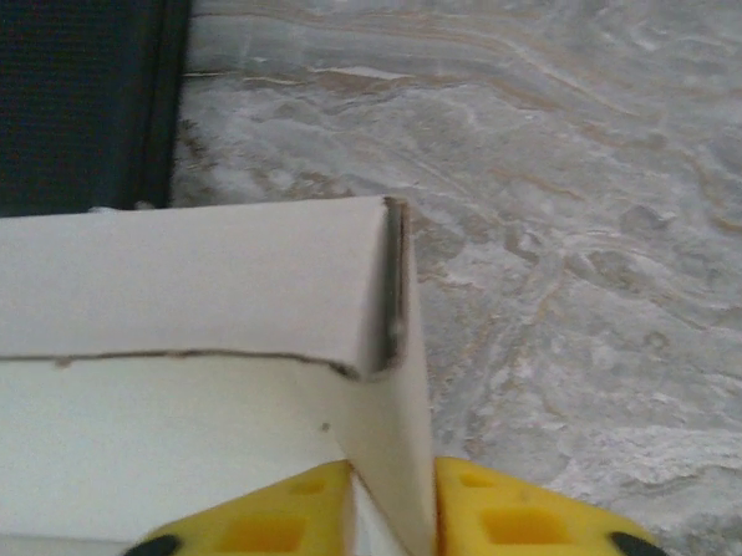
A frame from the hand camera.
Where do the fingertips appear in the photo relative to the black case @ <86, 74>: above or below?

below

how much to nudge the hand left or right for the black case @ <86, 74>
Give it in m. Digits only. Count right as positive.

-0.169

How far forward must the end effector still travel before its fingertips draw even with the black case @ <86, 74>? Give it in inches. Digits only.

9.0

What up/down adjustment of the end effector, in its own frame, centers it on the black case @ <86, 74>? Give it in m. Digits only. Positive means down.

-0.071

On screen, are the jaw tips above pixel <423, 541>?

yes

